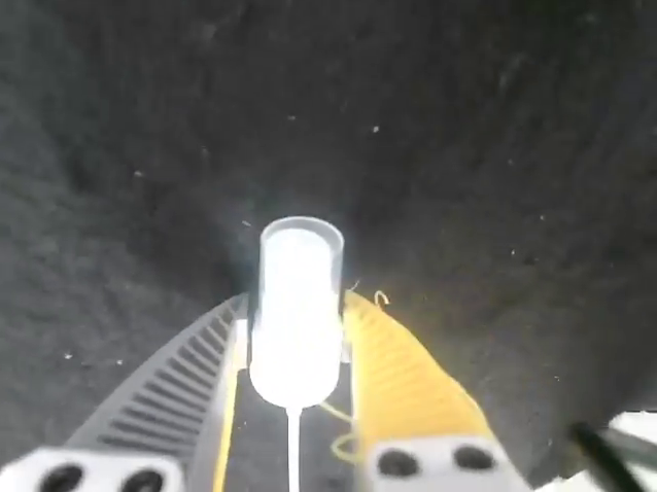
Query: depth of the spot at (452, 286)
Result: Approximately 5.6 in.
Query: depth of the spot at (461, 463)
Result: Approximately 3.1 in.
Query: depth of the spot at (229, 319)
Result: Approximately 4.5 in.
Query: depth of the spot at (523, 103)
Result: Approximately 4.3 in.
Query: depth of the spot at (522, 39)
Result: Approximately 4.0 in.
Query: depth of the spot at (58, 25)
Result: Approximately 3.0 in.
